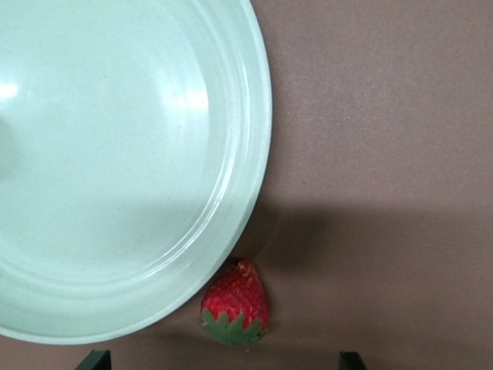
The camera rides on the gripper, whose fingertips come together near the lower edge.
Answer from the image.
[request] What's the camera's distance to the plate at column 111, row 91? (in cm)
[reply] 17.3 cm
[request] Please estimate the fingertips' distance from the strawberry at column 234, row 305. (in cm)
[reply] 2.4 cm
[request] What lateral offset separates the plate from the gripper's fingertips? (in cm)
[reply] 5.2 cm left
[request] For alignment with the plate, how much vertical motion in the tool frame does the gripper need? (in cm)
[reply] 11.7 cm up
